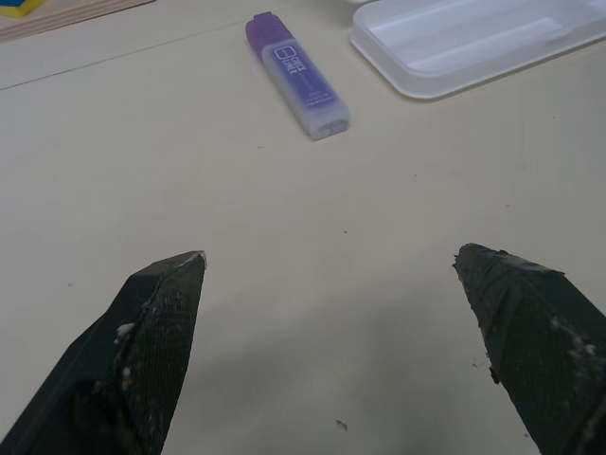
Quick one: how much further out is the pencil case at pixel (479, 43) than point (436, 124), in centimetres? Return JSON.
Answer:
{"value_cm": 3.7}
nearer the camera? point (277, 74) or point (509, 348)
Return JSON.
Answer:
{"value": "point (509, 348)"}
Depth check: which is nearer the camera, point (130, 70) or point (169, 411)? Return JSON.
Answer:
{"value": "point (169, 411)"}
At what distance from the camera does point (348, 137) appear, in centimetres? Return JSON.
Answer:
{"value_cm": 20.7}
